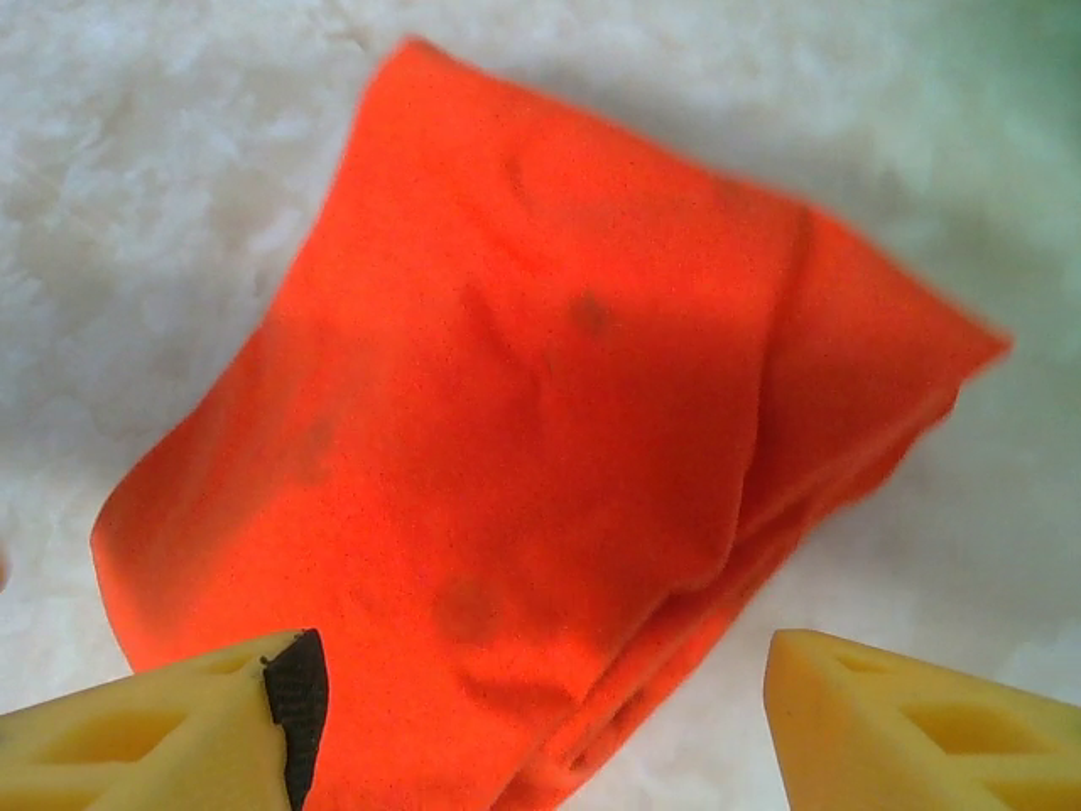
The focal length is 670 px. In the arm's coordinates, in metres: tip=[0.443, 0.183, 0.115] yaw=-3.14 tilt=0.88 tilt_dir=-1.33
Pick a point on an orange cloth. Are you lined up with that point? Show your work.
Orange cloth: pixel (561, 379)
Spot straight below the gripper: (620, 671)
Offset right in the picture ≈ -0.007 m
Offset up in the picture ≈ 0.064 m
Picture right, in the arm's axes = (cos(yaw), sin(yaw)) = (cos(-3.14), sin(-3.14)) = (-1.000, -0.002)
Picture up, in the arm's axes = (-sin(yaw), cos(yaw)) = (0.002, -1.000)
Move = offset right · picture right + offset up · picture up = -0.007 · (-1.000, -0.002) + 0.064 · (0.002, -1.000) = (0.007, -0.064) m
New position = tip + move = (0.443, 0.183) + (0.007, -0.064) = (0.450, 0.119) m
Length of the move = √(0.007² + (-0.064)²) = 0.064 m
Lined up (within 0.02 m)? 0.064 ≥ 0.02, so no
